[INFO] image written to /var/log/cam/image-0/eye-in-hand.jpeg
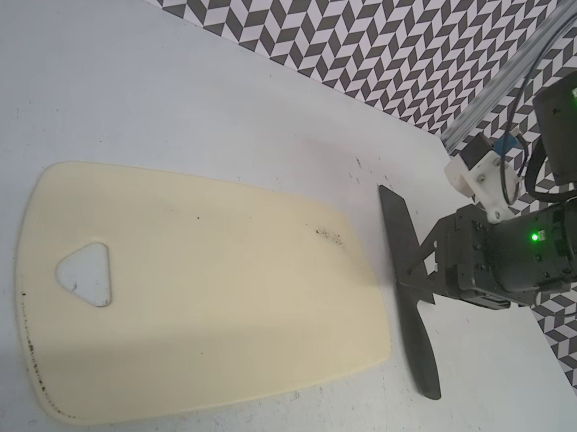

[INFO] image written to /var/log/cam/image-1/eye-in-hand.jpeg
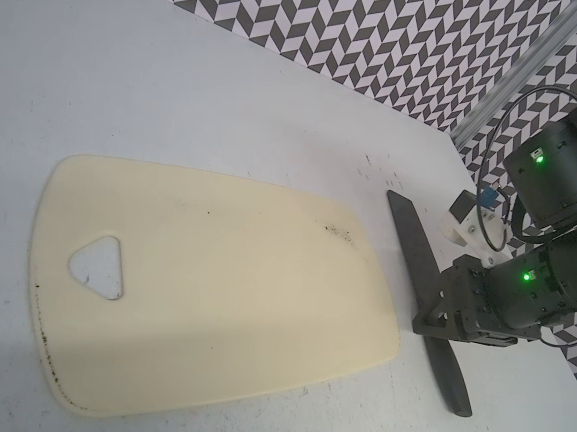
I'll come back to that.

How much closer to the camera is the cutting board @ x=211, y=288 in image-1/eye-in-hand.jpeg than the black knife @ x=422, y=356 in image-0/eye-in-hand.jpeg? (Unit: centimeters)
10.7 centimeters
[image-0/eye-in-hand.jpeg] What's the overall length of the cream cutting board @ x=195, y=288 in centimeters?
Approx. 32.2 centimeters
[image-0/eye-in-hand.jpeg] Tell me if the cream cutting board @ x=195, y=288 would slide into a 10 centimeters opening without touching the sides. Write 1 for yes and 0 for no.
0
